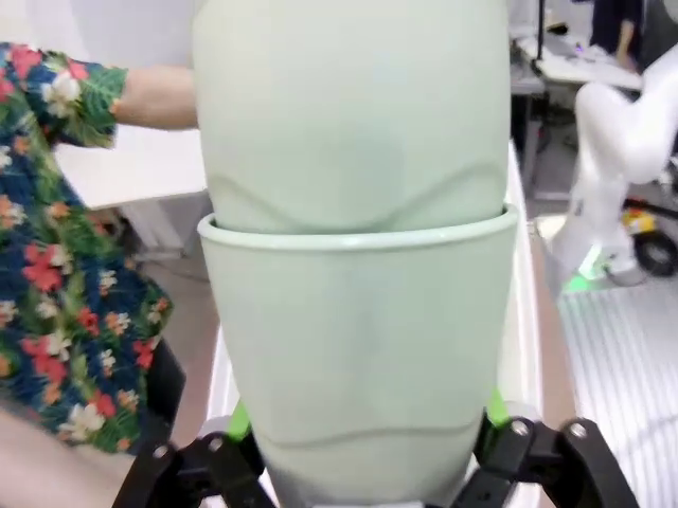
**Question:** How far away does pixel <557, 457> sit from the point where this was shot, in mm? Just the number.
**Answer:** 82

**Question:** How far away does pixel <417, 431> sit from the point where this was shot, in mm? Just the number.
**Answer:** 82

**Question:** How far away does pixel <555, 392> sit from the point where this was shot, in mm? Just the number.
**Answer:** 473

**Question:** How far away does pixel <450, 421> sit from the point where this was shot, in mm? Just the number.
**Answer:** 85

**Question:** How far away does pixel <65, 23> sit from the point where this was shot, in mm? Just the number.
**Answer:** 1129

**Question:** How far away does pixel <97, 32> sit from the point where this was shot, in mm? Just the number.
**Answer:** 1280

